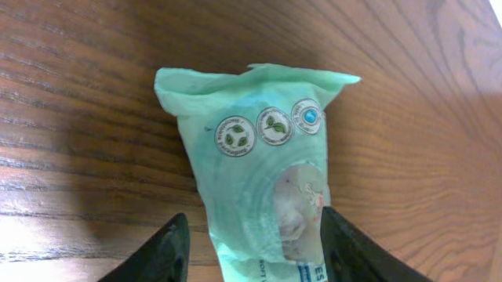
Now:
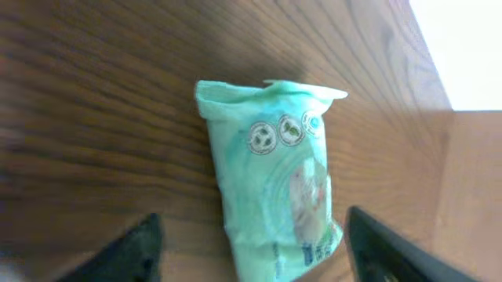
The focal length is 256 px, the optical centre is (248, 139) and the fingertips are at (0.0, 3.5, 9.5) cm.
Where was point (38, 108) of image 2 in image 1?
out of view
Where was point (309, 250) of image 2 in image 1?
[306, 268]
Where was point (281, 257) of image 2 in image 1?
[270, 275]
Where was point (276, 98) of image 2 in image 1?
[258, 86]
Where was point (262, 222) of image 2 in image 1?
[243, 235]
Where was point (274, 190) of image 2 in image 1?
[255, 199]
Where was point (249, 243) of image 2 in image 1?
[232, 256]
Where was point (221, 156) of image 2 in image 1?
[191, 157]
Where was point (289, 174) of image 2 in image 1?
[273, 180]
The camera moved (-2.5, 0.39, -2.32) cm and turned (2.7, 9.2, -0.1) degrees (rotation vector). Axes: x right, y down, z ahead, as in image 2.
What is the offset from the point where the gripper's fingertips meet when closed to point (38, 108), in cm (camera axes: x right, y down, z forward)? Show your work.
Same point in image 1: out of view, so can't triangulate
Estimated depth: about 8.3 cm
Right of the camera = (x - centre x) * depth / focal length = (38 - 248) * 8.3 / 256 = -6.8 cm
Down from the camera = (y - centre y) * depth / focal length = (108 - 139) * 8.3 / 256 = -1.0 cm
From the fingertips = (right, down, depth) - fingertips = (-6.8, -1.0, 8.3) - (0.0, 3.5, 9.5) = (-6.8, -4.5, -1.2) cm
Would closing now pinch that exact spot? no
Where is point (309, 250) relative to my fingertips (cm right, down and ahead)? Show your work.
Same point in image 1: (306, 268)
Lens distortion: small
Corrected for the turn = (306, 268) rotated by (-2.7, -9.2, 0.1) degrees = (265, 280)
Disparity in x = 265 - 309 = -44 px
Pixels from centre = 265 - 248 = 17 px
Depth = (focal length * move right - pixels from centre * move ahead) / disparity = (256 * (-2.5) - 17 * (-2.32)) / (-44) = (-640 - (-39.44)) / (-44) = -600.56 / (-44) = 13.6 cm
Right of the camera = (x - centre x) * depth / focal length = (309 - 248) * 13.6 / 256 = 3.2 cm
Down from the camera = (y - centre y) * depth / focal length = (250 - 139) * 13.6 / 256 = 5.9 cm
From the fingertips = (right, down, depth) - fingertips = (3.2, 5.9, 13.6) - (0.0, 3.5, 9.5) = (3.2, 2.4, 4.1) cm
Would closing now pinch that exact spot? no
